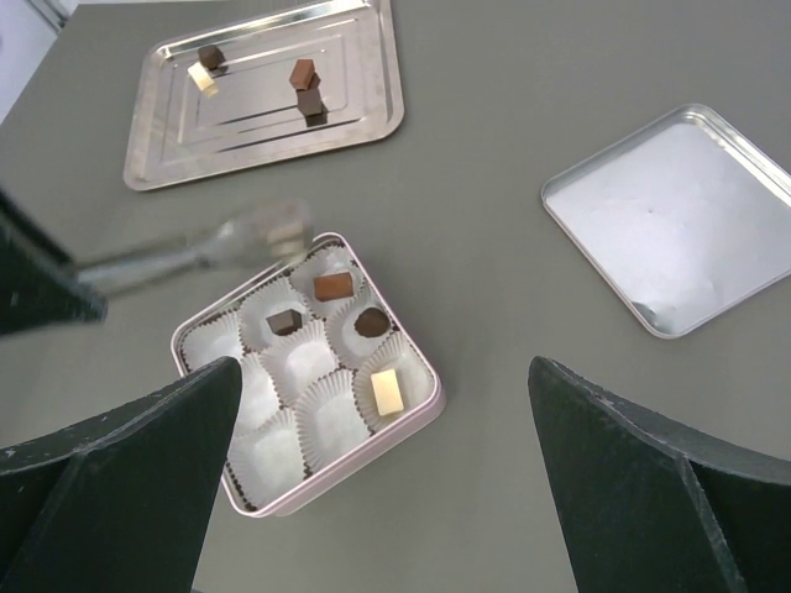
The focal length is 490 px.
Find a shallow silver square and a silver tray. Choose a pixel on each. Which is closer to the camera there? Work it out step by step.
Shallow silver square: at (674, 222), depth ≈ 43.4 cm
Silver tray: at (247, 124), depth ≈ 58.9 cm
Depths: 43.4 < 58.9
Closer to the camera: shallow silver square
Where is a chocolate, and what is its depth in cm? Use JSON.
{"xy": [302, 72], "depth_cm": 58.2}
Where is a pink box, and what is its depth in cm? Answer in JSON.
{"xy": [356, 455], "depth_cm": 36.3}
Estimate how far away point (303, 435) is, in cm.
38.9
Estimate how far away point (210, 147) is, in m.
0.585
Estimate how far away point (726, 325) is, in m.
0.390
